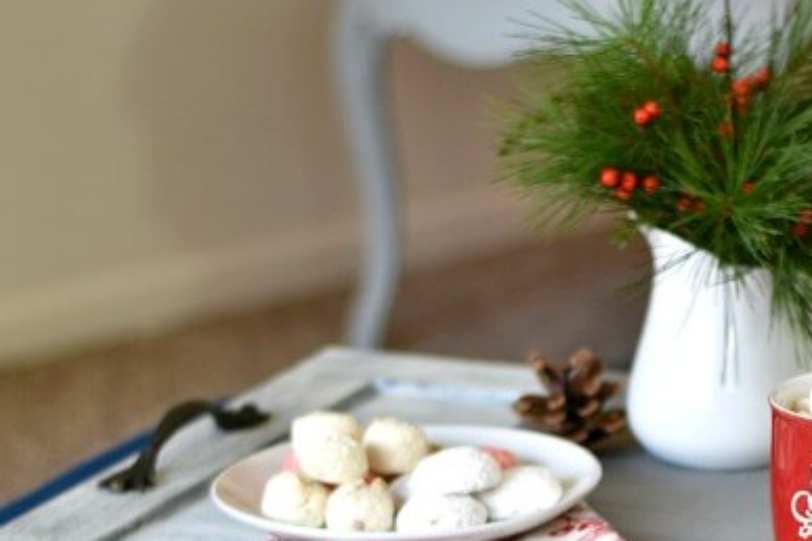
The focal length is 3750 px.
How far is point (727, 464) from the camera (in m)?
1.880
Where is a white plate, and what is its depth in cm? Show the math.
Position in the image: (517, 441)
Opposite edges: (223, 508), (601, 474)
Apparent size = sqrt((601 - 223)^2 + (508 - 474)^2) = 380 px
Real size: about 18.3 cm
Depth = focal length * real size / apparent size = 3750 * 18.3 / 380 = 180.6 cm
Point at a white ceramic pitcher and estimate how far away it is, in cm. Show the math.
Position in the image: (706, 361)
Opposite edges: (697, 248), (714, 468)
Apparent size = sqrt((714 - 697)^2 + (468 - 248)^2) = 221 px
Real size: about 11.0 cm
Depth = focal length * real size / apparent size = 3750 * 11.0 / 221 = 186.7 cm
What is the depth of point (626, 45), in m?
1.808
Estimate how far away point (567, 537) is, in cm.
173.4
